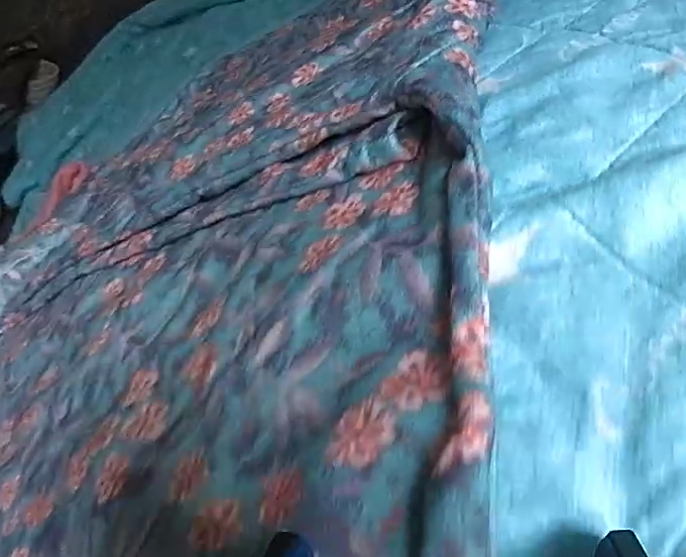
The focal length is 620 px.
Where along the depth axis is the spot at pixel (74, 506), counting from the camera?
0.213 metres
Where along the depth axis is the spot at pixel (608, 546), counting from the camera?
0.094 metres
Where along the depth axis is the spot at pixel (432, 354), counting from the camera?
0.161 metres
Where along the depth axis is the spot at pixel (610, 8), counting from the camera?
0.269 metres
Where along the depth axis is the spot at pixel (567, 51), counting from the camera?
0.251 metres
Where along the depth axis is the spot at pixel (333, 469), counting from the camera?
0.153 metres
